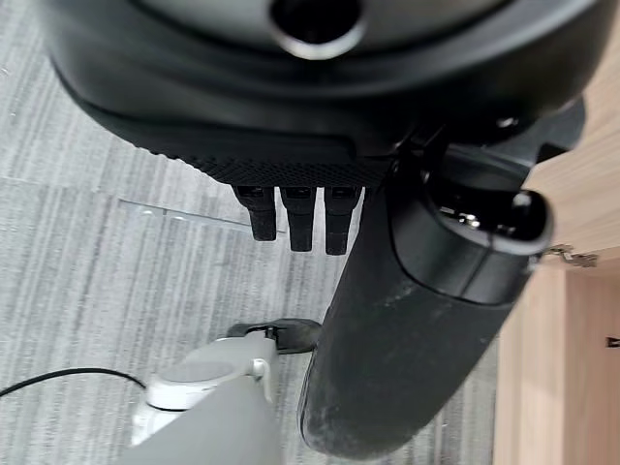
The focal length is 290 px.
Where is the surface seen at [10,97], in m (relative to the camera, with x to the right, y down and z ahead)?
(-0.582, -0.272, 0.527)

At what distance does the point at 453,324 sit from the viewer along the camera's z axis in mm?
58

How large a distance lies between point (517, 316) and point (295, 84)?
71.3 centimetres

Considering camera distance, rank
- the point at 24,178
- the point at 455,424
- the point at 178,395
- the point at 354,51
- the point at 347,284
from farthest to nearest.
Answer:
the point at 455,424 > the point at 24,178 > the point at 178,395 > the point at 347,284 > the point at 354,51

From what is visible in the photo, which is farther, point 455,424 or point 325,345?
point 455,424

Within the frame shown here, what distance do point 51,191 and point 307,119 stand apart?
67.9 cm

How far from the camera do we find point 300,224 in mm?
177

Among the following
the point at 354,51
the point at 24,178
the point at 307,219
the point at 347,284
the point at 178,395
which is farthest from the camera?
the point at 24,178

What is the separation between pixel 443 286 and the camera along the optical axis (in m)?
0.055

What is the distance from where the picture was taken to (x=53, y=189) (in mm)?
523

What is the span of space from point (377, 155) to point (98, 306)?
617 mm

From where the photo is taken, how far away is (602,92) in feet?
0.941

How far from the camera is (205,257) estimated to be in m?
0.558

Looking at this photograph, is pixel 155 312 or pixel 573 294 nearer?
pixel 155 312

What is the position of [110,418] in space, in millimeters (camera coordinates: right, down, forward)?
(-358, 291, 488)

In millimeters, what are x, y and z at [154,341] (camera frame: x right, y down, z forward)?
(-301, 172, 520)

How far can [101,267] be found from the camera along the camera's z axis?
521 mm

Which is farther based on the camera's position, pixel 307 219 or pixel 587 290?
pixel 587 290

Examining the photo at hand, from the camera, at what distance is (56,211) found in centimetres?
51.9

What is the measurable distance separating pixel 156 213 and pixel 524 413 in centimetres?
80.1

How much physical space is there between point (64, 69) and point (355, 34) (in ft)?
0.156

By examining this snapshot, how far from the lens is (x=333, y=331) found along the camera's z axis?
0.250 feet
